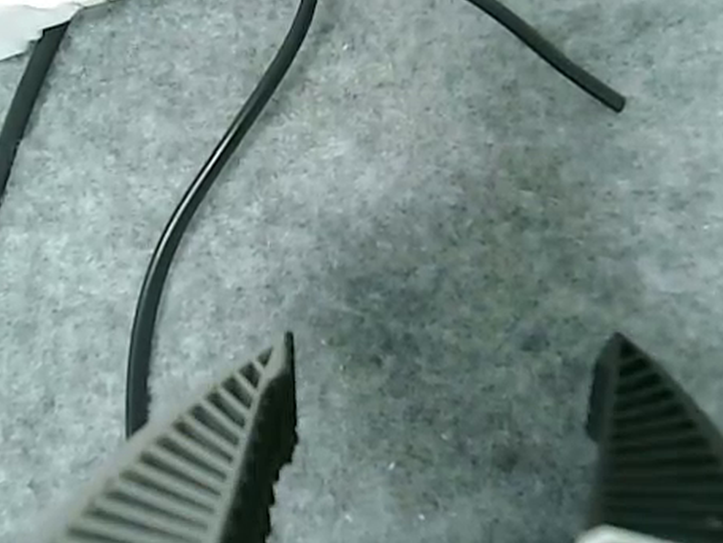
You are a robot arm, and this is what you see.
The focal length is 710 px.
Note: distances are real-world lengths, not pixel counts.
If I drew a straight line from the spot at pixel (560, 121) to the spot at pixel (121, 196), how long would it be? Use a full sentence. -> The vector from the spot at pixel (560, 121) to the spot at pixel (121, 196) has a length of 11.1 cm.
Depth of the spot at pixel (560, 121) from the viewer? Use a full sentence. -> The spot at pixel (560, 121) lies at roughly 16.8 cm from the camera.
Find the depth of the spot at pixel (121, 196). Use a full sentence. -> Measured from the camera, the spot at pixel (121, 196) is 18.3 cm away.
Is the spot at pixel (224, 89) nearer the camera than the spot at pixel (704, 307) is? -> no
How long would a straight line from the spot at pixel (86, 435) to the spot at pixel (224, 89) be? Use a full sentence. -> The spot at pixel (86, 435) and the spot at pixel (224, 89) sit about 9.1 cm from each other.
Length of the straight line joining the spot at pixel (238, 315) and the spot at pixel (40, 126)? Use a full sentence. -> The distance of the spot at pixel (238, 315) from the spot at pixel (40, 126) is about 7.8 cm.
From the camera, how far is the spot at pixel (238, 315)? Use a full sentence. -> The spot at pixel (238, 315) is at a depth of 17.2 cm.
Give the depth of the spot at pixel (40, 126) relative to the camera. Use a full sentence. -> From the lens, the spot at pixel (40, 126) is about 19.1 cm away.
